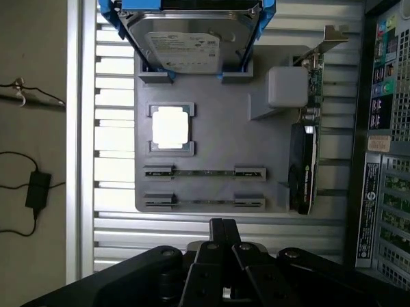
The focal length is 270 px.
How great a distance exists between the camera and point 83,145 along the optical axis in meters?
0.346

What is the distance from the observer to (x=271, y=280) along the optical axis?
82mm

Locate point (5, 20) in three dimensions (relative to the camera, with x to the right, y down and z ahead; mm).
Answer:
(-916, -612, 1214)

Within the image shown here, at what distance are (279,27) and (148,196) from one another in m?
0.264

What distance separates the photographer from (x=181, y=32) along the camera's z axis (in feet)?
0.690

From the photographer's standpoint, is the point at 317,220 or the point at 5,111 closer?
the point at 317,220

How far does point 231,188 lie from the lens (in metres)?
0.338

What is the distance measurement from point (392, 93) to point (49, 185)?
4.372ft

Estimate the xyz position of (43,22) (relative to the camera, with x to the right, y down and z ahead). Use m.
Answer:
(-0.736, -0.599, 1.209)

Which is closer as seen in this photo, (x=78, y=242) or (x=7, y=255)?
(x=78, y=242)

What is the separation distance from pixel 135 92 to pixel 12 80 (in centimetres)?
123.0

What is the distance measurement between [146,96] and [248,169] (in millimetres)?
154

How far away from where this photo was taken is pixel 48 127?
1.215 meters

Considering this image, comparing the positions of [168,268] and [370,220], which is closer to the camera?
[168,268]

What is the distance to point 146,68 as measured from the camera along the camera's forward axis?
0.306 metres

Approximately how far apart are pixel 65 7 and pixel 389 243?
1.449 meters

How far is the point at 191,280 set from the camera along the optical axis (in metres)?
0.082

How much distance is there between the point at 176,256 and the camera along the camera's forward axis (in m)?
0.102

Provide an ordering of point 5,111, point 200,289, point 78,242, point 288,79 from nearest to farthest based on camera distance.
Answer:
point 200,289
point 288,79
point 78,242
point 5,111

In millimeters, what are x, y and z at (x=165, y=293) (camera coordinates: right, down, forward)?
(-15, 52, 99)

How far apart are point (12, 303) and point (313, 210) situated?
1566 millimetres

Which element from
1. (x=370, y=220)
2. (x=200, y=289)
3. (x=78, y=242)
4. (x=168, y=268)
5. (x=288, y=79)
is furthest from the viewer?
(x=78, y=242)

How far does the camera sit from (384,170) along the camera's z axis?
31.4 centimetres
